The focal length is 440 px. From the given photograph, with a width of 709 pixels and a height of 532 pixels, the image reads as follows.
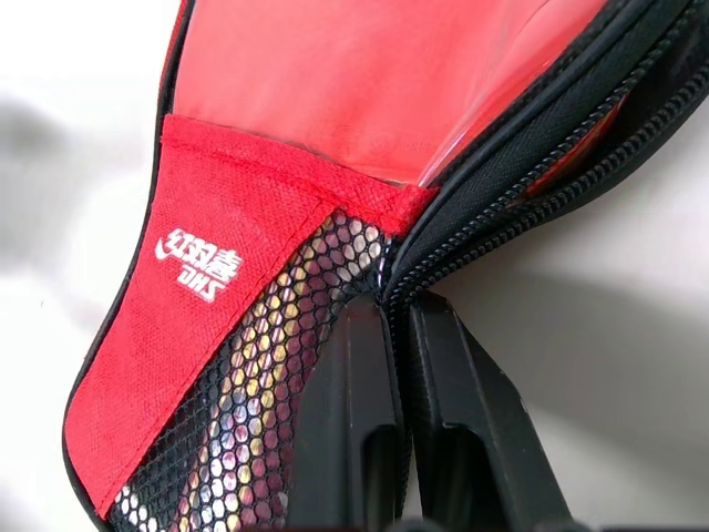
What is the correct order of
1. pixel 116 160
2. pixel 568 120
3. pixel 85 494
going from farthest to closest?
pixel 116 160
pixel 85 494
pixel 568 120

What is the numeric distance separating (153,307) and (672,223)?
138mm

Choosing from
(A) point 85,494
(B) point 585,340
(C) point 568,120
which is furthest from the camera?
(A) point 85,494

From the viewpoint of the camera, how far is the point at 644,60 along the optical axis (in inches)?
2.67

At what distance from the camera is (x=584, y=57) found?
0.231 feet

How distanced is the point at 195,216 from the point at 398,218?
0.237ft

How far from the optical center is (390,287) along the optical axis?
8.6 cm

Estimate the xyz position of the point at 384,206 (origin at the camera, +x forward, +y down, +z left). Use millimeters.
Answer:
(90, -12, -8)

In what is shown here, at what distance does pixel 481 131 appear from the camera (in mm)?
82

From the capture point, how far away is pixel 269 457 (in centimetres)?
10.2

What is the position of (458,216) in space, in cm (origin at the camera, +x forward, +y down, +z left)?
(7.8, -0.9, -2.0)

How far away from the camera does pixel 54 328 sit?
190 mm

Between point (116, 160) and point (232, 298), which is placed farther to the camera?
point (116, 160)

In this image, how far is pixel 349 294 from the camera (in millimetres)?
96

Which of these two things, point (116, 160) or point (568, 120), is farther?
point (116, 160)

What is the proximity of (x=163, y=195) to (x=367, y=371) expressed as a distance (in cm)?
10.9

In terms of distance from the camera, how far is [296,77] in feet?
0.397

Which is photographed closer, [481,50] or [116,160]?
[481,50]

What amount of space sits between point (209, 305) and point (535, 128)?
9.1 centimetres

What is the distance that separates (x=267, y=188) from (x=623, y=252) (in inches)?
3.37

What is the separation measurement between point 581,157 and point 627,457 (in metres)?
0.063

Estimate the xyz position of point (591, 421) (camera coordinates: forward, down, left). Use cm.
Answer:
(9.4, 3.4, -5.3)

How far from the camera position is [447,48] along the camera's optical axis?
99 millimetres
